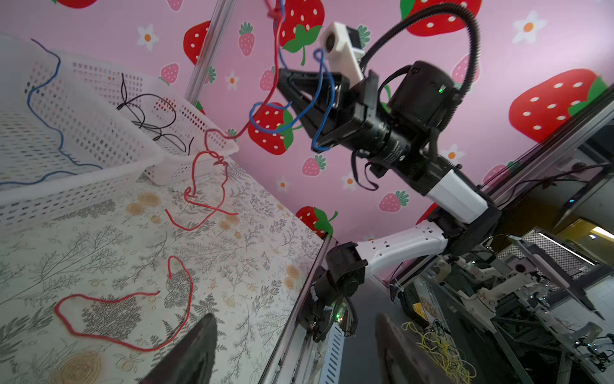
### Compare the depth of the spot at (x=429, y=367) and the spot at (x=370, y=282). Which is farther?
spot at (x=370, y=282)

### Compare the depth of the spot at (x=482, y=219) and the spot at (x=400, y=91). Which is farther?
spot at (x=482, y=219)

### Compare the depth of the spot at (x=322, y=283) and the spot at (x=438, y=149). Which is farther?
spot at (x=438, y=149)

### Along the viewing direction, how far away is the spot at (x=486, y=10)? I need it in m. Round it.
0.53

